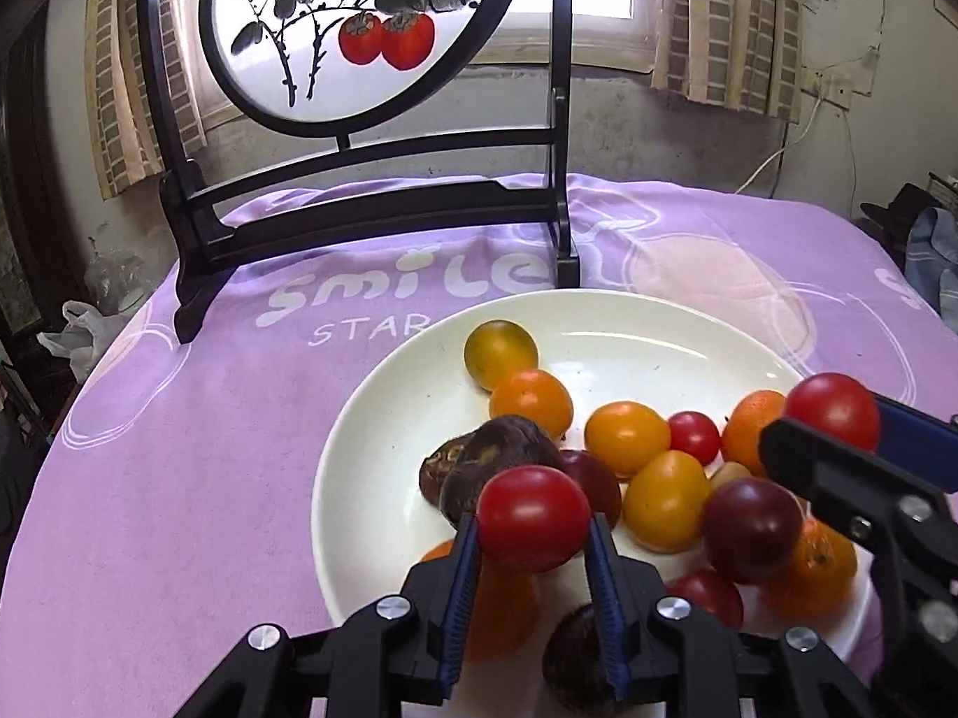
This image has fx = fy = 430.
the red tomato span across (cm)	3.0
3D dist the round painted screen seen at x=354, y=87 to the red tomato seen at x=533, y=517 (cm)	32.2
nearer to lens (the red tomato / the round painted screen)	red tomato
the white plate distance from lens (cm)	20.0
